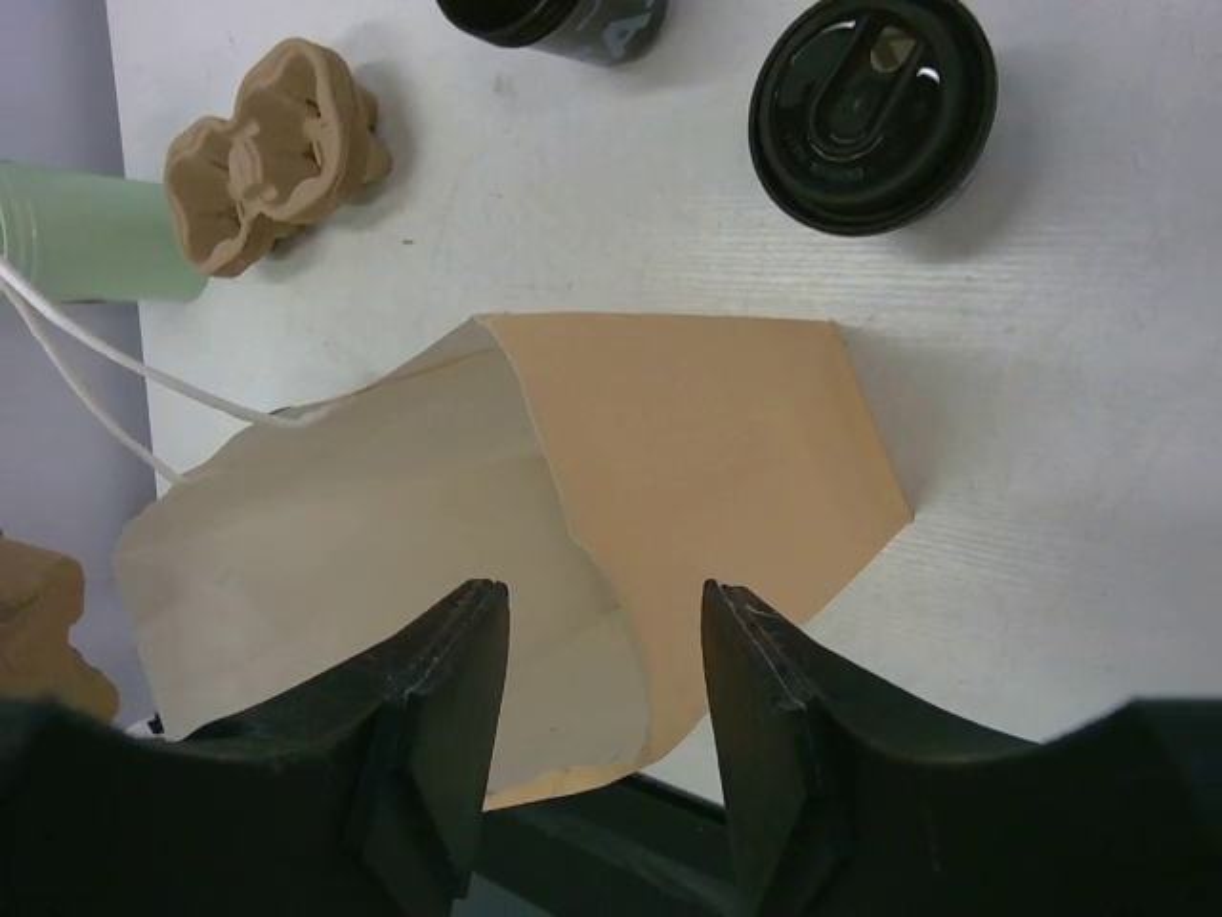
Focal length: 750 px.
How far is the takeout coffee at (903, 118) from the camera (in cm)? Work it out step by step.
Physical span ≈ 8.7 cm
Opposite edges: (749, 118), (993, 118)
Span in pixels = 993 − 749 = 244 px
Depth = focal length × physical span / span in pixels = 750 × 8.7 / 244 = 26.7 cm
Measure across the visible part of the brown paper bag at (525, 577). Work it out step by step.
Physical span ≈ 11.2 cm
Opposite edges: (419, 356), (621, 776)
Span in pixels = √((621 − 419)² + (776 − 356)²) = 466 px
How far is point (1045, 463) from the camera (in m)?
0.345
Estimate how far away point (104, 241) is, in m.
0.601
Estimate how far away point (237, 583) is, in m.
0.293
